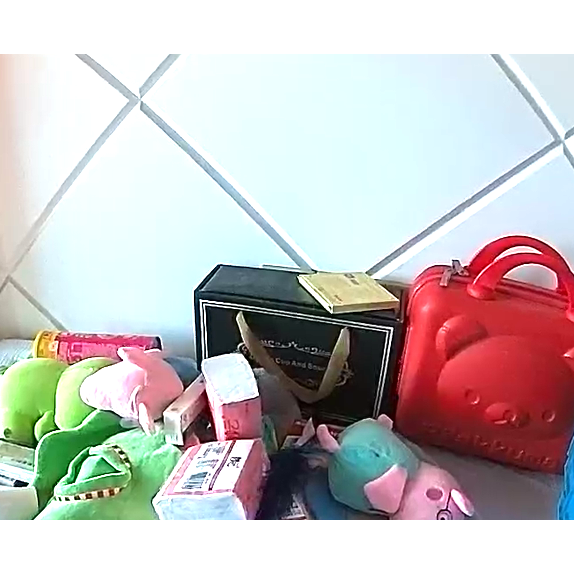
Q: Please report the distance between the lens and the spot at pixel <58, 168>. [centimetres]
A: 83.2
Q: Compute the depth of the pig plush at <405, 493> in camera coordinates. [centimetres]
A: 56.2
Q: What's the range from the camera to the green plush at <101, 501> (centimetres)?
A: 52.2
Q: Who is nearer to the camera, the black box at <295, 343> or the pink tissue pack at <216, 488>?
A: pink tissue pack
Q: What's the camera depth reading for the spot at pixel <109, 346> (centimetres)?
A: 82.6
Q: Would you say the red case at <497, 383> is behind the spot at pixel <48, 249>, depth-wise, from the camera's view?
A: No.
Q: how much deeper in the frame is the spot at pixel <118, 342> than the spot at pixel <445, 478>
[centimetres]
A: 25.0
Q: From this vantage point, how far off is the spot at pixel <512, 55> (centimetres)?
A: 65.0
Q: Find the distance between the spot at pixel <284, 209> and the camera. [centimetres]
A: 80.0
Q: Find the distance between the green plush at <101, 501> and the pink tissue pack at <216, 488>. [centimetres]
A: 14.9
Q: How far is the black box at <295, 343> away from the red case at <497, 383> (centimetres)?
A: 27.0
